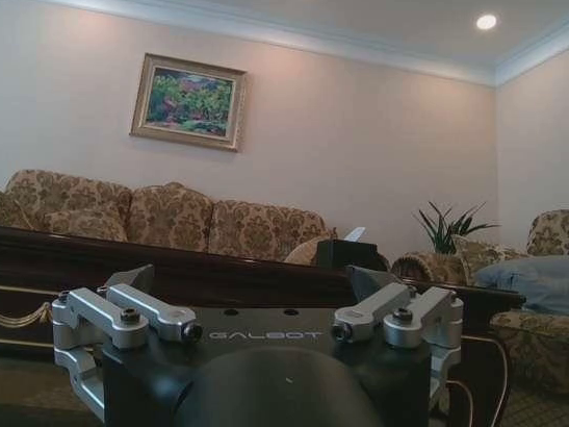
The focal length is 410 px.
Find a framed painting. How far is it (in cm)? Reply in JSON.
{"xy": [190, 101], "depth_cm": 316.6}
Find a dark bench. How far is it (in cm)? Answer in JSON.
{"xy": [28, 261], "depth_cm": 74.8}
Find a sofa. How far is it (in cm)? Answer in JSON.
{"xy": [163, 219], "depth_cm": 264.2}
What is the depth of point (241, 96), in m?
3.234
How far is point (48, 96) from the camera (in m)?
3.012
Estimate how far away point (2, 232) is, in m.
0.729
